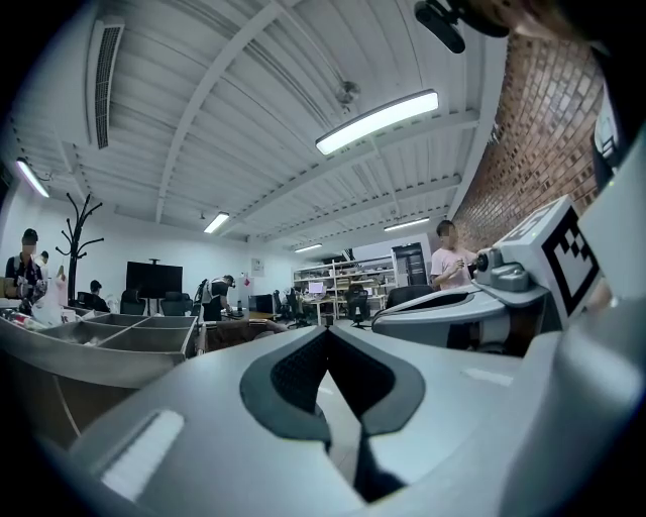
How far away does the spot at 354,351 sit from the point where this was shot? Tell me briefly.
Depth: 73 millimetres.
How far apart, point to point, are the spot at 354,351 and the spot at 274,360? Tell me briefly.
roughly 42 millimetres
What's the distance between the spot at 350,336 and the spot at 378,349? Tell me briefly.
It comes to 21 millimetres.
